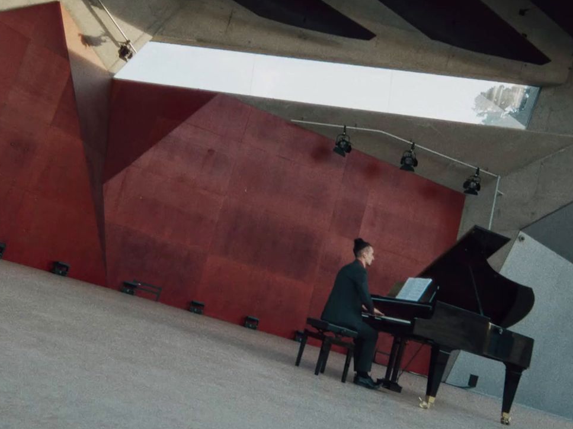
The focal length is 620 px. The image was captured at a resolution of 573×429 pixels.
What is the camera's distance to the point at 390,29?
10.3 metres

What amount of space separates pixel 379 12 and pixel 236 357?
293 inches

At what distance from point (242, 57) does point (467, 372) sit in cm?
652

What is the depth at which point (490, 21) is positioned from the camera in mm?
8412

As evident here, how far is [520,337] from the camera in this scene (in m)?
4.91

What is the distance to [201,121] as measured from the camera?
10.7m

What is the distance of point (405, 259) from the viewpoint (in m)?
11.4

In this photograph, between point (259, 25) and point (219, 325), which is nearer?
point (219, 325)

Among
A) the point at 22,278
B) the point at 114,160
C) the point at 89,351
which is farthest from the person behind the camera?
the point at 114,160

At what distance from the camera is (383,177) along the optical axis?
37.8ft

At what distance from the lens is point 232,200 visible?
10.8m

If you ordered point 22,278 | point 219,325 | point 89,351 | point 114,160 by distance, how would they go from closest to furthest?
point 89,351, point 22,278, point 219,325, point 114,160

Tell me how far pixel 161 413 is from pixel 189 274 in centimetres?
853

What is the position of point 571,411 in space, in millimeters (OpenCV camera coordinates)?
(4485, 3113, 9417)

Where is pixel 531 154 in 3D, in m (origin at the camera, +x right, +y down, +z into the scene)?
(4.03, -1.00, 9.95)

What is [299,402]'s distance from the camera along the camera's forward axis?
10.3 feet

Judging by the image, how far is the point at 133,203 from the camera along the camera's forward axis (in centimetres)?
1034

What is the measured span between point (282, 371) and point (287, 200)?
6.67 metres

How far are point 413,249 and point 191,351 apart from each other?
786cm

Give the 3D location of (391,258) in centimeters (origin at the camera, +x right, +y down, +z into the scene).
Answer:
(193, 81, 1131)

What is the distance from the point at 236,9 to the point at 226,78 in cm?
121

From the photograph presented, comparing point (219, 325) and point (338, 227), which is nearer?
point (219, 325)

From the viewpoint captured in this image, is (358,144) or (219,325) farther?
(358,144)
